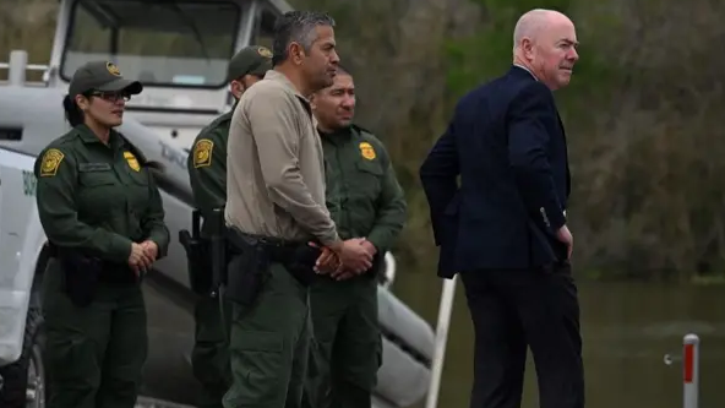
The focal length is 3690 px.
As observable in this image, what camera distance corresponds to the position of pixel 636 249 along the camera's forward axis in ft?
215

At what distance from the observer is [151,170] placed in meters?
16.2

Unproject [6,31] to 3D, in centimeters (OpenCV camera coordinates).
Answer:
(-674, -327, 6994)

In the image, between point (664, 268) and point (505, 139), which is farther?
point (664, 268)

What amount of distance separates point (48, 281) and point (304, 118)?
273cm

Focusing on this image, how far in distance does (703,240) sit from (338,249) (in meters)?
52.5

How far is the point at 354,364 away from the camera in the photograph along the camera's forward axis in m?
15.9

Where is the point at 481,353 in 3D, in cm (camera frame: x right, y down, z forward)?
(46, 58, 1430)

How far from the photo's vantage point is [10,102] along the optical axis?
18.0 metres

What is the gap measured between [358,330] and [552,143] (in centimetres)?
235

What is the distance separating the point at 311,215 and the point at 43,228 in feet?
9.00

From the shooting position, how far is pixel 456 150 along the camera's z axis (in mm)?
14476

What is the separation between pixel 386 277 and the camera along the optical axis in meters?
20.3

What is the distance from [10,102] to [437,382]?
8.52 ft

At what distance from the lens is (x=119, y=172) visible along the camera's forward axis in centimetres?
1563

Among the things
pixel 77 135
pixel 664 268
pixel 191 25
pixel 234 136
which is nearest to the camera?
pixel 234 136

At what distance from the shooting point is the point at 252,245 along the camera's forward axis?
1312 cm

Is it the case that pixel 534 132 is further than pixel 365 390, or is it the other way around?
pixel 365 390

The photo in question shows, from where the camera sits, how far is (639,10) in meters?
69.2

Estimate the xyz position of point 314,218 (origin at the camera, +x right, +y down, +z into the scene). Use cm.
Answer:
(-17, 5, 1310)

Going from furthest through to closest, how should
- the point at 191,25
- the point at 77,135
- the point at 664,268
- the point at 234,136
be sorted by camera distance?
the point at 664,268 → the point at 191,25 → the point at 77,135 → the point at 234,136

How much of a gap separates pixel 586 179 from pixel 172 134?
1730 inches

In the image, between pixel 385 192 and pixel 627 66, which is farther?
pixel 627 66
